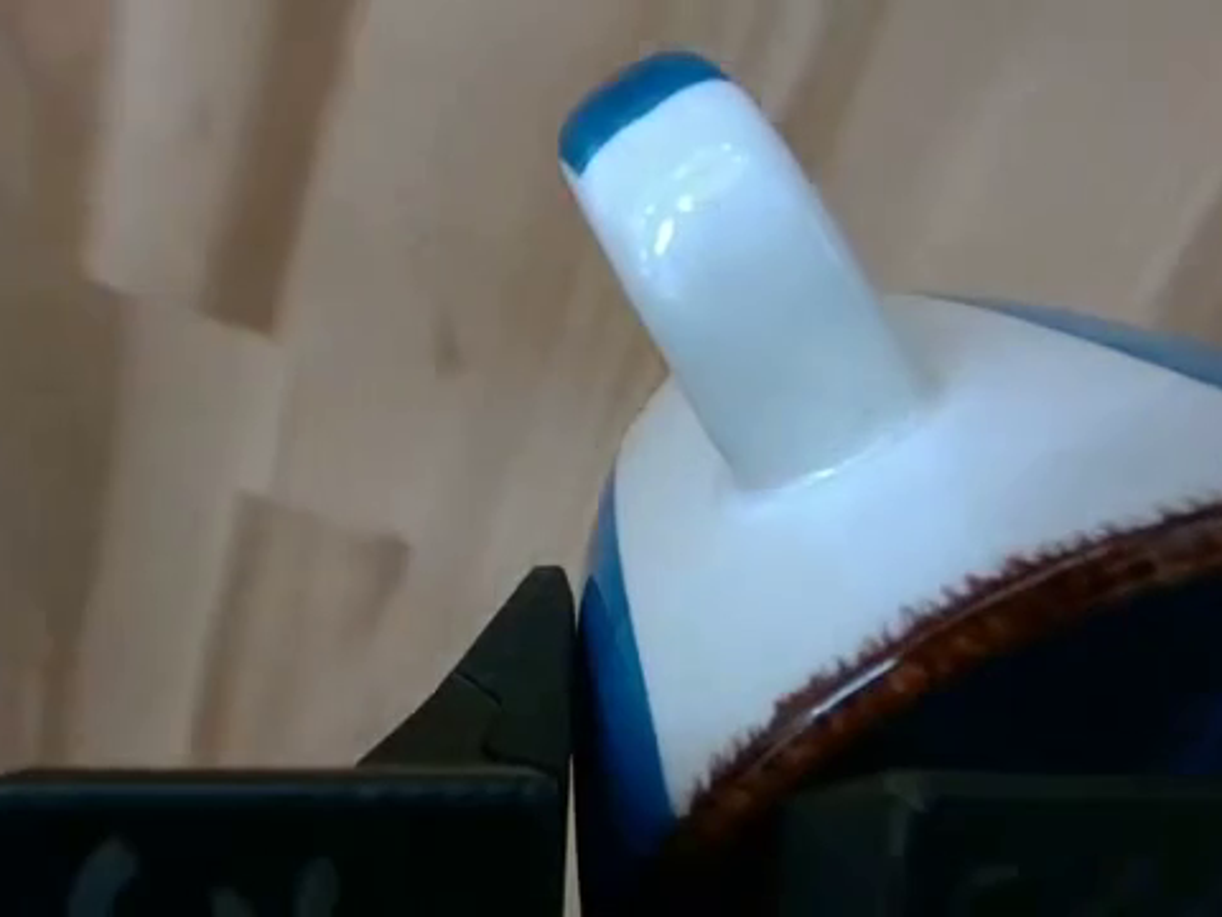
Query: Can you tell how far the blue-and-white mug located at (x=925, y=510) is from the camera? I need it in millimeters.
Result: It's about 57 mm away.
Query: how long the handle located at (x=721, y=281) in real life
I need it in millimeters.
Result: About 35 mm, I think.
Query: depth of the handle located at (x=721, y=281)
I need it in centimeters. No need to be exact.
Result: Roughly 6 cm.
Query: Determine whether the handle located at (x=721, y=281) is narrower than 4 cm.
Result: yes
